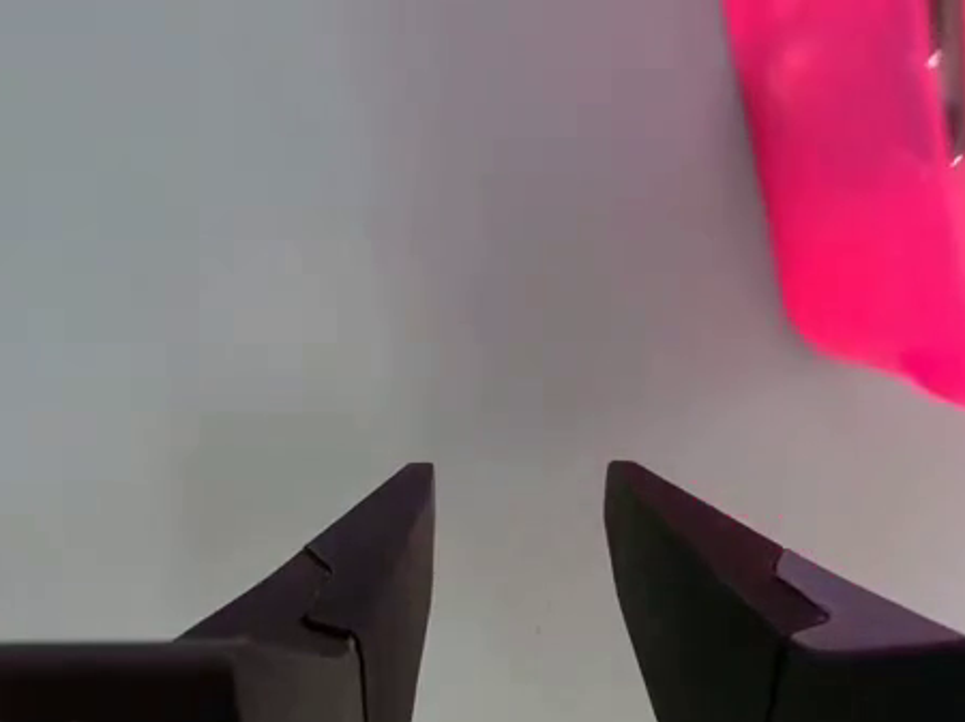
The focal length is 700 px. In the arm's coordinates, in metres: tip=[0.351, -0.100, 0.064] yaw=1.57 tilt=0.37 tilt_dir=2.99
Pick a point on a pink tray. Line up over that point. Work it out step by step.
Pink tray: at (903, 258)
Spot straight below the gripper: (498, 461)
Offset right in the picture ≈ 0.072 m
Offset up in the picture ≈ 0.043 m
Picture right, in the arm's axes = (cos(yaw), sin(yaw)) = (cos(1.57), sin(1.57)) = (0.001, 1.000)
Picture up, in the arm's axes = (-sin(yaw), cos(yaw)) = (-1.000, 0.001)
Move = offset right * picture right + offset up * picture up = 0.072 * (0.001, 1.000) + 0.043 * (-1.000, 0.001) = (-0.043, 0.072) m
Goal = tip + move = (0.351, -0.100) + (-0.043, 0.072) = (0.308, -0.028) m
Length of the move = sqrt((-0.043)^2 + 0.072^2) = 0.084 m
Lined up to begin with (within 0.02 m)? 0.084 >= 0.02, so no
